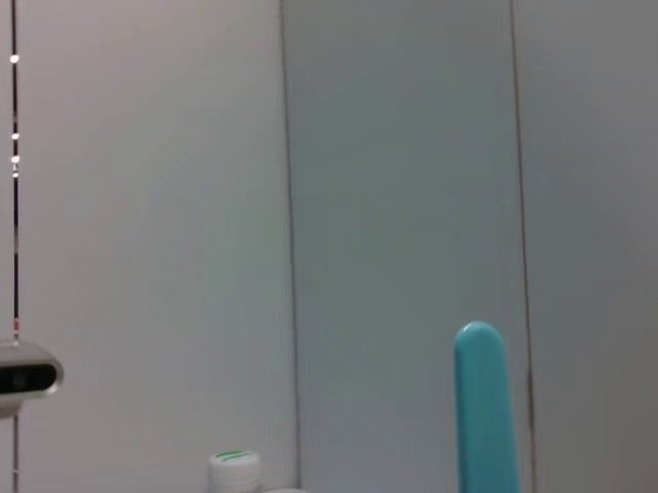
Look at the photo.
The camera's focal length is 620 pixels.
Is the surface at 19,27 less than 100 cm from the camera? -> yep
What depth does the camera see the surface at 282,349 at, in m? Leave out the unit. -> 0.882
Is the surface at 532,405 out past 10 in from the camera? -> yep
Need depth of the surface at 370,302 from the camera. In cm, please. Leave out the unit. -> 73.7
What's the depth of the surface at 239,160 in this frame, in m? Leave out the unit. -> 0.879
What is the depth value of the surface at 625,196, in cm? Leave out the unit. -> 47.0
